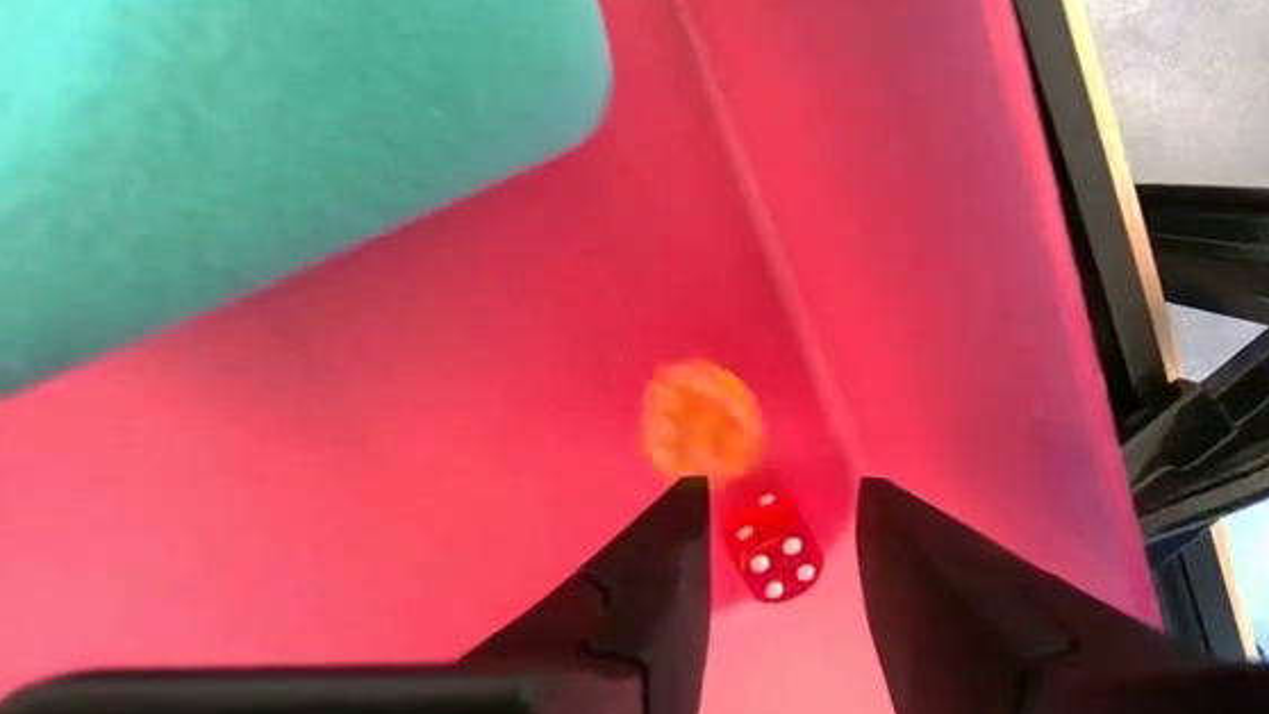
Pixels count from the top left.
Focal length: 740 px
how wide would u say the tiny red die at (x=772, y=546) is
0.5 inches
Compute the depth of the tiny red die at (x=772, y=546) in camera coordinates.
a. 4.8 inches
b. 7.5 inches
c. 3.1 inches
a
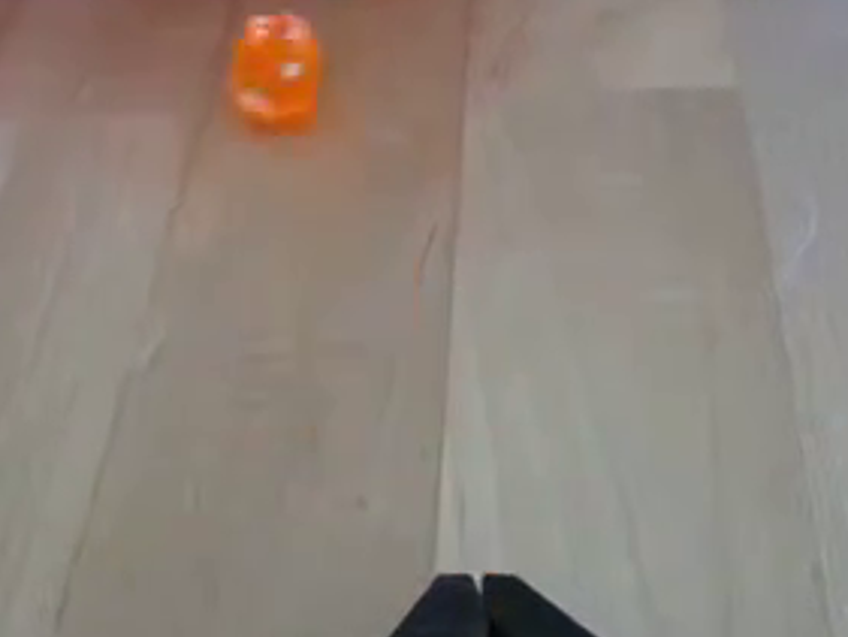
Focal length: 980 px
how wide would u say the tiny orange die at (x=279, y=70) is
0.7 inches
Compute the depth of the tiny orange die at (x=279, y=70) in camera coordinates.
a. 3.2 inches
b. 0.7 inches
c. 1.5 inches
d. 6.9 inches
d
